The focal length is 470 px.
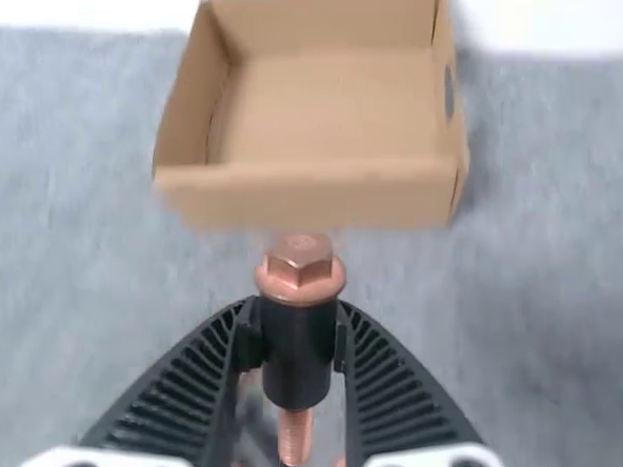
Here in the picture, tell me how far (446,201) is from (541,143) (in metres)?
0.11

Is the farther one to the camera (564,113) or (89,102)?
(89,102)

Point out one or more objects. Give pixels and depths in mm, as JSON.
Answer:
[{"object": "black sleeve", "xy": [295, 359], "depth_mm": 113}, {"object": "copper bolt", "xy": [301, 267], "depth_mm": 101}]

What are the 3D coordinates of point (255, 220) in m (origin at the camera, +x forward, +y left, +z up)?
(0.321, 0.038, 0.009)

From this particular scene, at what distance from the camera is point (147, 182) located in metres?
0.38

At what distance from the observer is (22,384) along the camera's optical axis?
313 mm

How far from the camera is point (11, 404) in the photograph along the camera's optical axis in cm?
30.7

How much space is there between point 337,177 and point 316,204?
3.1cm

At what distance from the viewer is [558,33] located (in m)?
0.37

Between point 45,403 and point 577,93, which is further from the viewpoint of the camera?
point 577,93

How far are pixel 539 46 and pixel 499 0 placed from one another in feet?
0.18

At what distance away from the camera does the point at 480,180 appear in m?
0.34

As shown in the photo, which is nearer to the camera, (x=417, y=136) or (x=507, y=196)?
(x=507, y=196)

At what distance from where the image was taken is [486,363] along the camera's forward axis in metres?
0.28

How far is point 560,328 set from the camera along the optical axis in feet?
0.92

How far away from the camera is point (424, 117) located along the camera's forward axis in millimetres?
370

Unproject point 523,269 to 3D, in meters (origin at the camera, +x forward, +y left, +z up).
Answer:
(0.300, -0.135, -0.023)

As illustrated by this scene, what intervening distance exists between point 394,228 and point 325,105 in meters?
0.13
